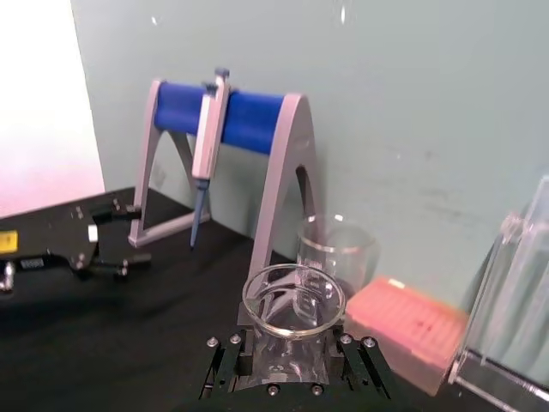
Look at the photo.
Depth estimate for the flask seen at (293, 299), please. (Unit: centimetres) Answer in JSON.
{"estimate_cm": 16.6}
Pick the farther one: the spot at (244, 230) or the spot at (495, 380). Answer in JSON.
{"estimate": "spot at (244, 230)"}
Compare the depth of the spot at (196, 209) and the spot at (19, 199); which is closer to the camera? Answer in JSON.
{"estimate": "spot at (196, 209)"}
